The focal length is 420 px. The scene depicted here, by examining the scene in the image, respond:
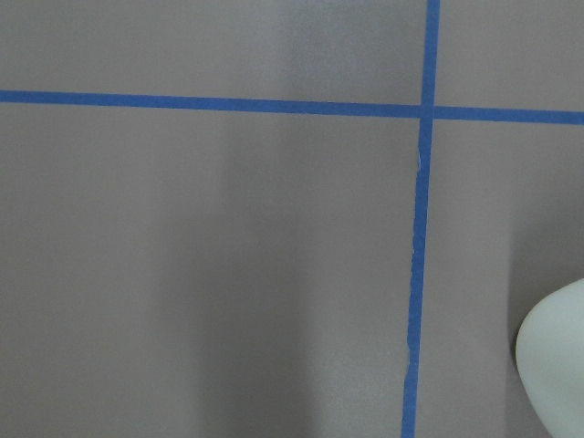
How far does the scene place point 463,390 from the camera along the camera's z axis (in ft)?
1.06

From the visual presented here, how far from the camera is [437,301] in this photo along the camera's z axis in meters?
0.33

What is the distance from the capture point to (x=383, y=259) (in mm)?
329

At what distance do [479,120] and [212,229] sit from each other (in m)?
0.23

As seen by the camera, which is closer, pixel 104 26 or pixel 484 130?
pixel 484 130

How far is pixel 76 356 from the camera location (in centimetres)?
34.6

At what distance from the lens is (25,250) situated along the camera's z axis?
35.1 centimetres

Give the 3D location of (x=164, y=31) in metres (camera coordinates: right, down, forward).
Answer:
(-0.105, -0.152, 0.345)

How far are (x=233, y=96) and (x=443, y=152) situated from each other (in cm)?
17.2

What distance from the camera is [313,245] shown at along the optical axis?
333 mm

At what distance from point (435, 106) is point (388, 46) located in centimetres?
6.0

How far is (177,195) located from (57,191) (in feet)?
0.33

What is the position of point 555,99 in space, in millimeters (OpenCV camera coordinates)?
(200, -91, 321)

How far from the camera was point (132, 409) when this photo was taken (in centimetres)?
34.2

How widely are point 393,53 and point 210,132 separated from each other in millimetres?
158

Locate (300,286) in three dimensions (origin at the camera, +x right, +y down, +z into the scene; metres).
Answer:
(0.006, 0.055, 0.334)

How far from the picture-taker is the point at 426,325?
32.6cm

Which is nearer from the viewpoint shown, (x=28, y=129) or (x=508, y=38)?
(x=508, y=38)

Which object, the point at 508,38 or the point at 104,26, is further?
the point at 104,26

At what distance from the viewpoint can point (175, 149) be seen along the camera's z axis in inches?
13.48

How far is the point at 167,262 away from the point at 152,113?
12.2 centimetres
